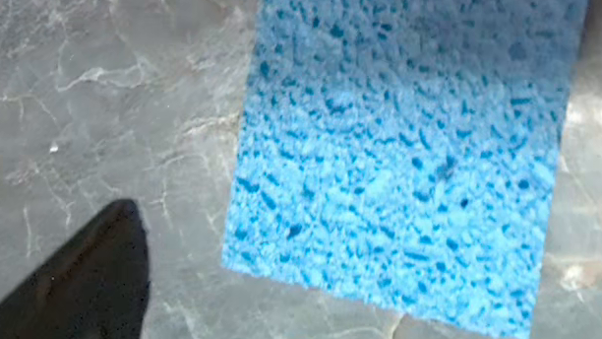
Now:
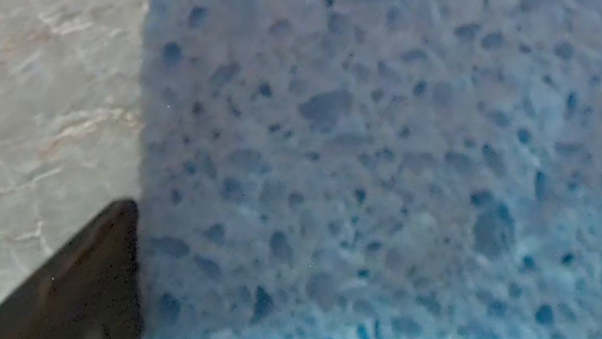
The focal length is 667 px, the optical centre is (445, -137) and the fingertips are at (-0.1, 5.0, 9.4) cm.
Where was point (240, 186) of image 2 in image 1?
[290, 150]
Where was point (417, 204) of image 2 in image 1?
[383, 165]
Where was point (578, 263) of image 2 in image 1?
[470, 207]
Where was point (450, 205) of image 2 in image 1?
[400, 166]
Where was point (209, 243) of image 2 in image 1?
[269, 184]
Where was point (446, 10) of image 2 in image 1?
[401, 50]
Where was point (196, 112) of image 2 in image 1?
[271, 102]
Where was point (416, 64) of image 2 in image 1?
[385, 80]
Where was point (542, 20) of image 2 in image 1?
[449, 57]
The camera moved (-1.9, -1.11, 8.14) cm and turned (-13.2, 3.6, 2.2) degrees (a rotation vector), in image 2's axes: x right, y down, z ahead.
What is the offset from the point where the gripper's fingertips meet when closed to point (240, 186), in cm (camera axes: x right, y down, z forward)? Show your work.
Match in image 1: (290, 150)
Lens distortion: small
With the camera's turn undone = (290, 150) rotated by (13.2, -3.6, -2.2) degrees = (265, -9)
Shift in y = -9 − 186 = -195 px
Pixels from centre = -9 − (-137) = 128 px
Depth = (focal length × move down − pixels from centre × move ahead) ÷ shift = (667 × (-1.11) − 128 × 8.14) ÷ (-195) = (-740.37 − 1041.92) ÷ (-195) = -1782.29 ÷ (-195) = 9.1 cm
Right of the camera ≈ -2.8 cm
Down from the camera ≈ 4.1 cm
Offset = (right, down, depth) − fingertips = (-2.8, 4.1, 9.1) − (-0.1, 5.0, 9.4) = (-2.7, -0.9, -0.3) cm
Between the fingers? maybe
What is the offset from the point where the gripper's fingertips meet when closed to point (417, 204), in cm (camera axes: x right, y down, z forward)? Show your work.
Match in image 1: (383, 165)
Lens distortion: small
With the camera's turn undone = (383, 165) rotated by (13.2, -3.6, -2.2) degrees = (354, -1)
Shift in y = -1 − 204 = -205 px
Pixels from centre = -1 − (-137) = 136 px
Depth = (focal length × move down − pixels from centre × move ahead) ÷ shift = (667 × (-1.11) − 136 × 8.14) ÷ (-205) = (-740.37 − 1107.04) ÷ (-205) = -1847.41 ÷ (-205) = 9.0 cm
Right of the camera ≈ -0.4 cm
Down from the camera ≈ 4.3 cm
Offset = (right, down, depth) − fingertips = (-0.4, 4.3, 9.0) − (-0.1, 5.0, 9.4) = (-0.3, -0.7, -0.4) cm
Between the fingers? yes
